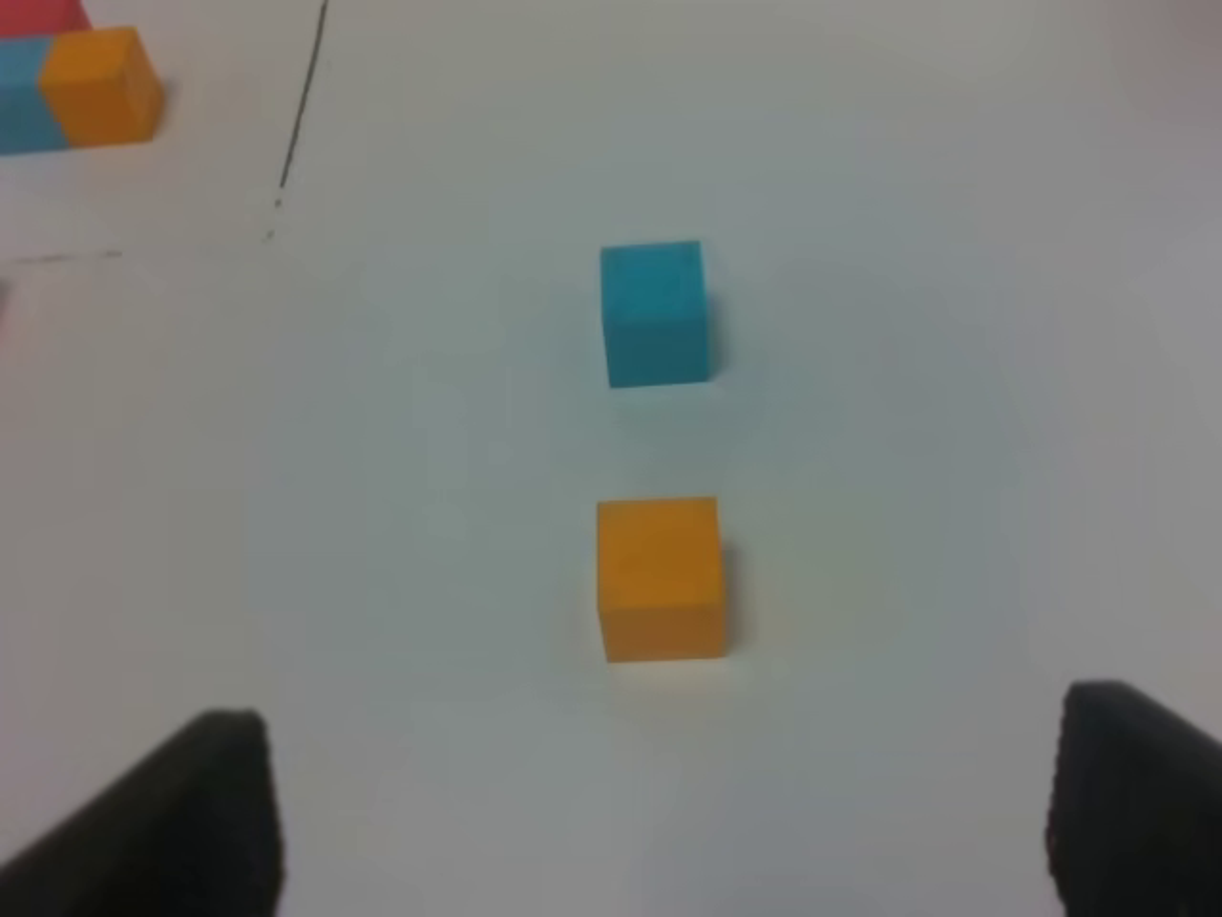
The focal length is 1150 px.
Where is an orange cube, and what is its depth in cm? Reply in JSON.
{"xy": [663, 579], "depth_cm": 36.4}
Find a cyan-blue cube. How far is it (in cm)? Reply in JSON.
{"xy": [653, 312], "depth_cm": 43.3}
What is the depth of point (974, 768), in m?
0.355
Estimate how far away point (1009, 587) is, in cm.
39.4
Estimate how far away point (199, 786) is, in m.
0.108
